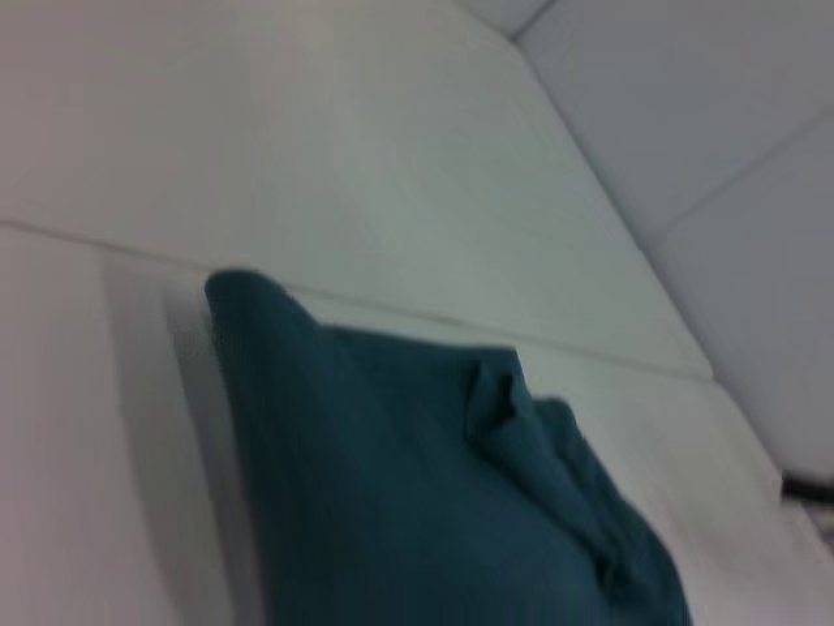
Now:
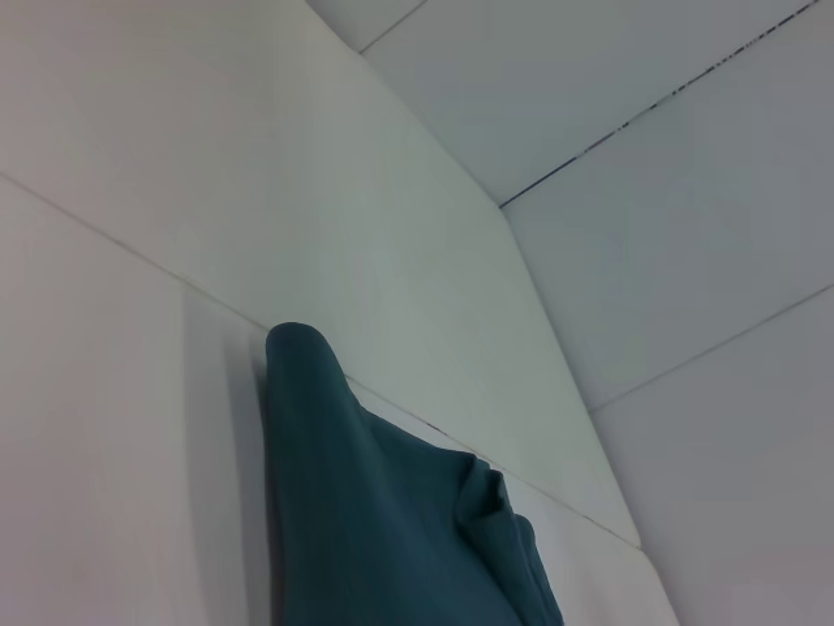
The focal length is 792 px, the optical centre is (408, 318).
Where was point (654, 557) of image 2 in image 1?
[728, 386]
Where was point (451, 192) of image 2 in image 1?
[445, 37]
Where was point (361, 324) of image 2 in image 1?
[337, 227]
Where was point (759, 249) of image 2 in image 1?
[805, 24]
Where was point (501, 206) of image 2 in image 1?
[511, 38]
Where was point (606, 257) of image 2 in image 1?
[635, 70]
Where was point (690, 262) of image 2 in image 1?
[728, 56]
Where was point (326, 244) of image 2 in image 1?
[283, 144]
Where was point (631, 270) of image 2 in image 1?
[664, 79]
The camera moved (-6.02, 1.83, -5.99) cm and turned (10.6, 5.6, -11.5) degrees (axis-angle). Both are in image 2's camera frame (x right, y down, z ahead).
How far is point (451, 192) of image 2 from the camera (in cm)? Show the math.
Match in image 1: (445, 37)
Lens distortion: small
Corrected for the turn = (445, 37) rotated by (-10.6, -5.6, 11.5) degrees = (406, 198)
Parallax in x = 406 − 451 = -45 px
Pixels from centre = 406 − 408 = -2 px
Depth = (focal length × move right − pixels from centre × move ahead) ÷ parallax = (792 × (-6.02) − (-2) × (-5.99)) ÷ (-45) = (-4767.84 − 11.98) ÷ (-45) = -4779.82 ÷ (-45) = 106.2 cm
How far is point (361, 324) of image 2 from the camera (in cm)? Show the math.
Match in image 1: (337, 227)
Lens distortion: small
Corrected for the turn = (337, 227) rotated by (-10.6, -5.6, 11.5) degrees = (264, 353)
Parallax in x = 264 − 361 = -97 px
Pixels from centre = 264 − 408 = -144 px
Depth = (focal length × move right − pixels from centre × move ahead) ÷ parallax = (792 × (-6.02) − (-144) × (-5.99)) ÷ (-97) = (-4767.84 − 862.56) ÷ (-97) = -5630.4 ÷ (-97) = 58.0 cm
